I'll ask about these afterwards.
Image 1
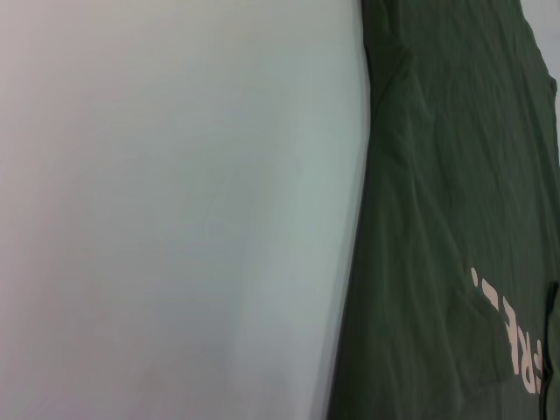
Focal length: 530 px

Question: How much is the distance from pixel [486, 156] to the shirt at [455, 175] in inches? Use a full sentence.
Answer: Measured point to point, pixel [486, 156] and the shirt at [455, 175] are 3.6 inches apart.

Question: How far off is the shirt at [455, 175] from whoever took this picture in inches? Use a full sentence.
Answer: In camera coordinates, the shirt at [455, 175] has a depth of 14.3 inches.

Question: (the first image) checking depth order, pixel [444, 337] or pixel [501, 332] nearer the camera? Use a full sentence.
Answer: For pixel [444, 337] versus pixel [501, 332], closer to the camera is pixel [444, 337].

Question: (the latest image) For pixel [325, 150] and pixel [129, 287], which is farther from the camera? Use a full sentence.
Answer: Between pixel [129, 287] and pixel [325, 150], the one that lies farther from the camera is pixel [325, 150].

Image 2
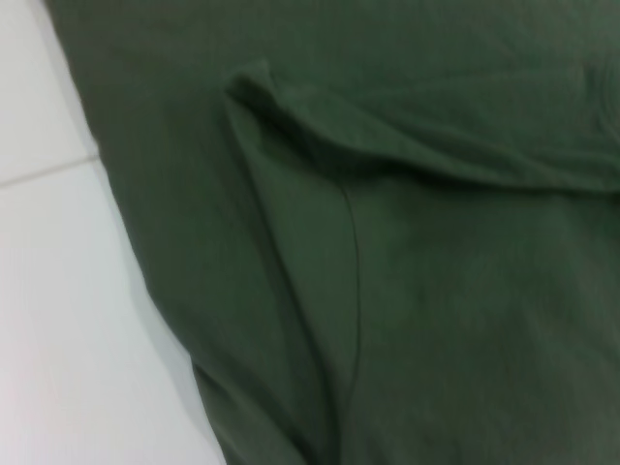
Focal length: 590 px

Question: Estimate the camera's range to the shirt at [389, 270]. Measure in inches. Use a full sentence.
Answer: The z-distance from the camera to the shirt at [389, 270] is 9.8 inches.

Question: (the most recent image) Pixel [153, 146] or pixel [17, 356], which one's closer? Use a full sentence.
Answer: For pixel [17, 356] versus pixel [153, 146], closer to the camera is pixel [17, 356].

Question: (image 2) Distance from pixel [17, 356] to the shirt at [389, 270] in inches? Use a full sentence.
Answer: The straight-line distance between the shirt at [389, 270] and pixel [17, 356] is 5.9 inches.

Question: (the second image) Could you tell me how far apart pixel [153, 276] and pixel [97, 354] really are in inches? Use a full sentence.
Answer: Taking depth into account, pixel [153, 276] and pixel [97, 354] are 1.4 inches apart.

